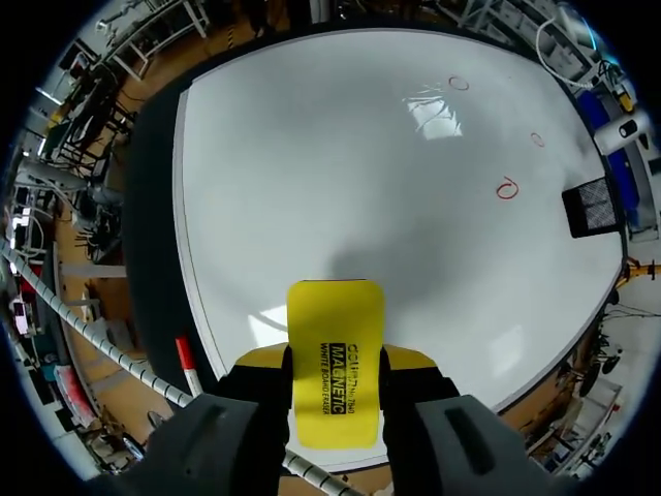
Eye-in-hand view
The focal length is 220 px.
is the yellow eraser @ column 335, row 309 behind point column 354, row 96 depth-wise

No.

How far from the camera would you say point column 467, row 213 is? (in centimeters) Leave out the unit.

18

What depth would a depth sensor at the camera report for point column 484, row 341? (in centimeters) Leave out the unit.

17

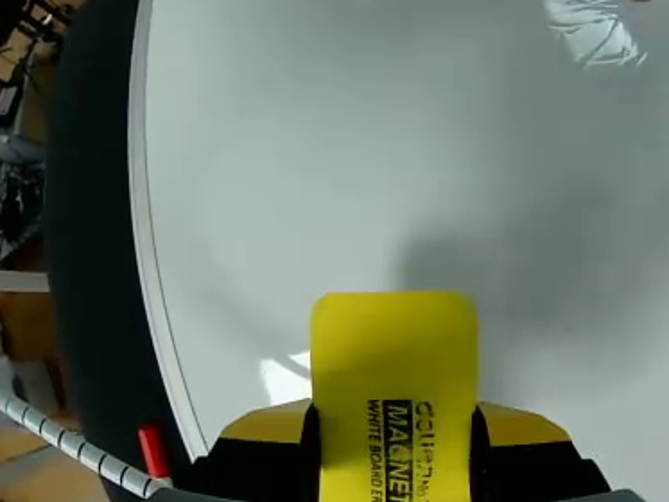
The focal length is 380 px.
is point column 590, row 339 behind the yellow eraser @ column 395, row 341 depth-wise

Yes.

How far from the camera would you say point column 395, row 287 is? (in centimeters) Leave out the unit.

19

What depth would a depth sensor at the camera report for point column 208, row 18? (in centimeters) Leave out the unit.

23

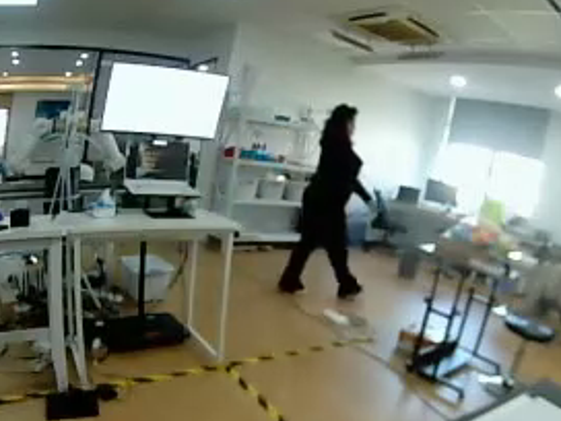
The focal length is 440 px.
is point column 38, row 81 behind point column 448, row 355 depth-wise

Yes.

How far from the camera would you say point column 227, row 232 is? (in centimeters) Leave out the unit.

197

What depth would a depth sensor at the camera report for point column 298, row 116? (in centimeters) Leave out the unit.

524

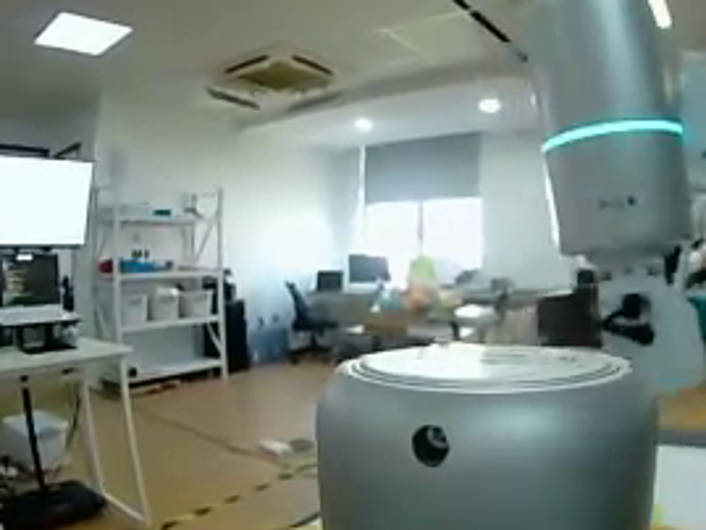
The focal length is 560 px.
is point column 145, row 426 behind point column 384, row 150 depth-wise

No.

How far from the camera would you say point column 649, row 324 is? (in centimeters) Leave out the unit.

30

What depth would a depth sensor at the camera report for point column 560, row 137? (in centimeters) Leave out the unit.

33

